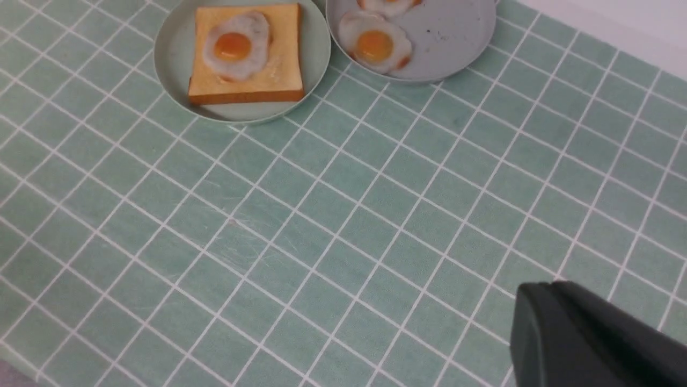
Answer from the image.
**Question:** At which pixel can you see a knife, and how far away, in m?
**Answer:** I can't see the knife here.

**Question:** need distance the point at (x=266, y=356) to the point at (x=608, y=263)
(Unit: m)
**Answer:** Just about 0.326m.

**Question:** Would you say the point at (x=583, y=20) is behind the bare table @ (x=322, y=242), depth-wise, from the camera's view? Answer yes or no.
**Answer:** Yes.

